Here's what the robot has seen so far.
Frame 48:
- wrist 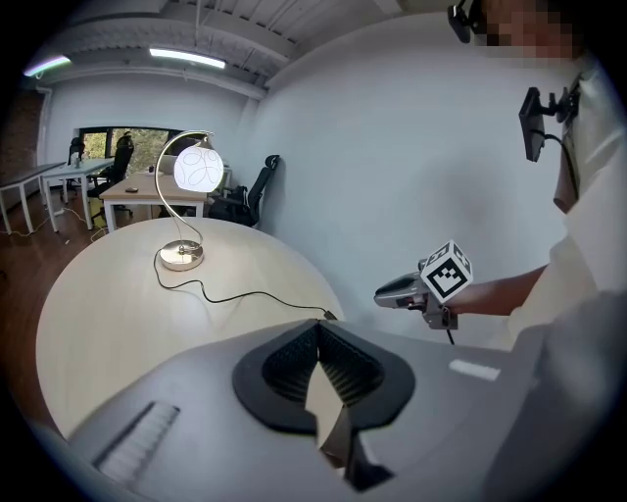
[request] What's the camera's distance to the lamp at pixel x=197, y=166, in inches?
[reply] 10.4 inches
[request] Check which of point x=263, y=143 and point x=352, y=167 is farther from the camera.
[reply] point x=263, y=143
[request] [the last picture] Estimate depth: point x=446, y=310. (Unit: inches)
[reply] 8.3 inches
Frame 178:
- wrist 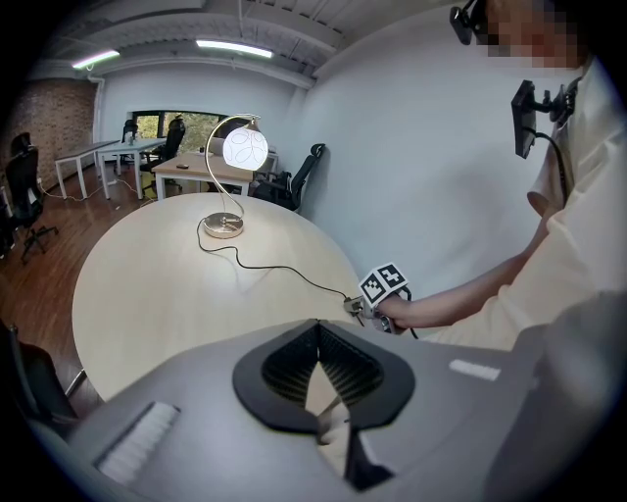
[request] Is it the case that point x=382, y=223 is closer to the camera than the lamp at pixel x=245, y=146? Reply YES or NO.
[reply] NO
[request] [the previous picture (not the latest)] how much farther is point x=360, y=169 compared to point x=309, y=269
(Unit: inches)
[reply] 6.7 inches
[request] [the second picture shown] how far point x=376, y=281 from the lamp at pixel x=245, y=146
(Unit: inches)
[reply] 18.3 inches
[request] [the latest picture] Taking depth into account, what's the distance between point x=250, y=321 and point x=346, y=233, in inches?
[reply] 38.1 inches
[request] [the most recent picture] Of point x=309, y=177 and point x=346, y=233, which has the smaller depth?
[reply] point x=346, y=233
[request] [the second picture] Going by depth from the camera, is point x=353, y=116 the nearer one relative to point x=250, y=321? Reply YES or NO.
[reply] NO
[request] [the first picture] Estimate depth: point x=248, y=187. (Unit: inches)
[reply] 81.6 inches
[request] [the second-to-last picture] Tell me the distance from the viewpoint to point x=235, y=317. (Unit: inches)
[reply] 13.1 inches
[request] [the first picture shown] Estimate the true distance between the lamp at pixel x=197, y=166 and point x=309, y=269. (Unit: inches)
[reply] 21.2 inches
